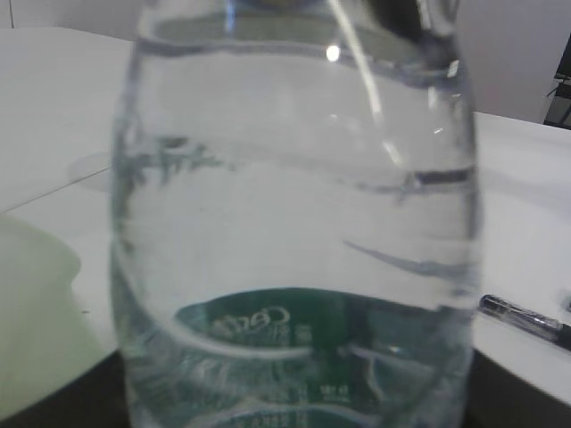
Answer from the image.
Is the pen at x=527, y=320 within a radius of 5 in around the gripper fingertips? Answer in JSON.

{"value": false}

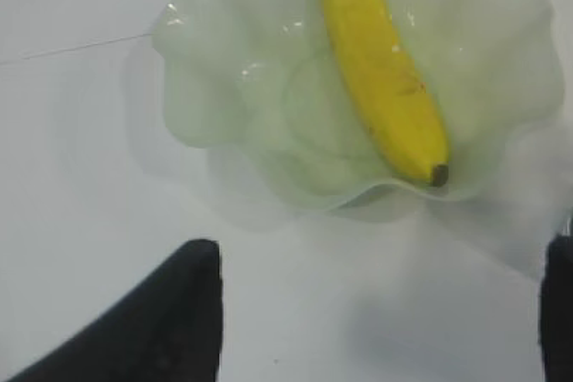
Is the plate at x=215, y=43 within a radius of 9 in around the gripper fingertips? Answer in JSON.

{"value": false}

